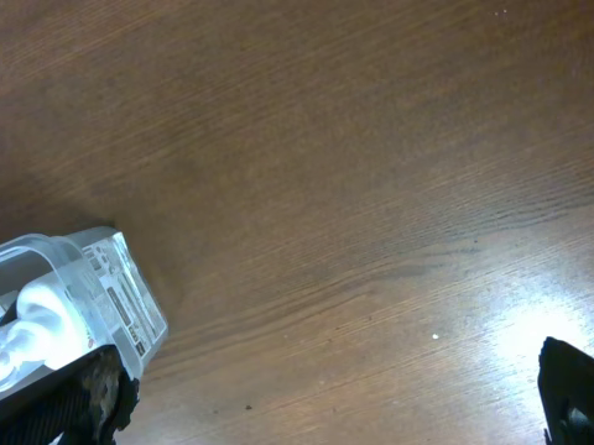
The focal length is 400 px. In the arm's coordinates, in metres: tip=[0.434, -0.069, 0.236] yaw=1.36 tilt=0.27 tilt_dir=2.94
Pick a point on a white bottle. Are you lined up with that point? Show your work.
White bottle: pixel (45, 339)
Spot straight below the gripper: (318, 215)
Gap right in the image ≈ -0.167 m
Gap up in the image ≈ -0.062 m
Image right, in the arm's axes = (cos(yaw), sin(yaw)) = (cos(1.36), sin(1.36)) = (0.209, 0.978)
Image up, in the arm's axes = (-sin(yaw), cos(yaw)) = (-0.978, 0.209)
Move = gap right × image right + gap up × image up = -0.167 × (0.209, 0.978) + (-0.062) × (-0.978, 0.209) = (0.026, -0.176) m
New position = tip + move = (0.434, -0.069) + (0.026, -0.176) = (0.460, -0.245) m
Length of the move = √(0.026² + (-0.176)²) = 0.178 m
Lined up (within 0.02 m)? 0.178 ≥ 0.02, so no
